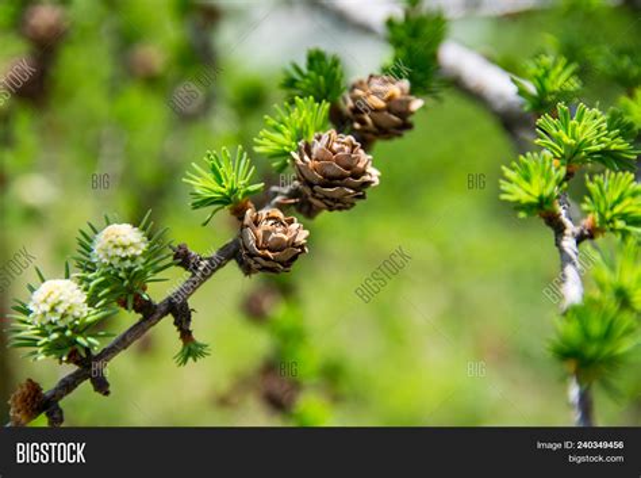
<question>camera to the twig located at 142,325 distance pls
(in cm)</question>
<answer>21.4</answer>
<question>Please report the distance between the lens and the small pine cone located at 333,172. (in cm)</question>
<answer>21.9</answer>
<question>How far is the twig located at 142,325 located from the white flower bud located at 58,302, in cm?</question>
<answer>2.1</answer>
<question>Depth to the white flower bud located at 58,302, please. (in cm)</question>
<answer>21.2</answer>
<question>How far is the point at 613,383 from where the picture was taken, in cm?</question>
<answer>19.4</answer>
<question>distance camera the point at 99,302
(in cm)</question>
<answer>21.7</answer>
<question>Q: distance between the point at 561,99 and the small pine cone located at 333,172, in cm?</question>
<answer>7.0</answer>
<question>Distance of the point at 92,264 from camera < 52 cm?</question>
<answer>Yes</answer>
